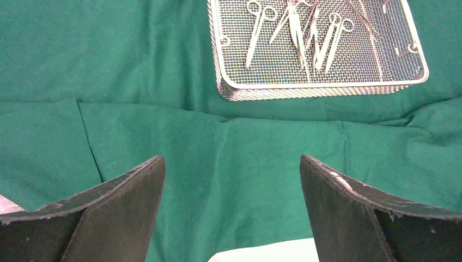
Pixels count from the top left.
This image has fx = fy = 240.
1. By how much should the gripper move forward to bring its tips level with the scissors near (260, 15)?
34.8 centimetres
2. Tell the distance of the fingers tips to the tray near (376, 67).
42.9 centimetres
3. Follow the gripper's pointing line: does it get within 4 centimetres of the scissors near (260, 15)?
No
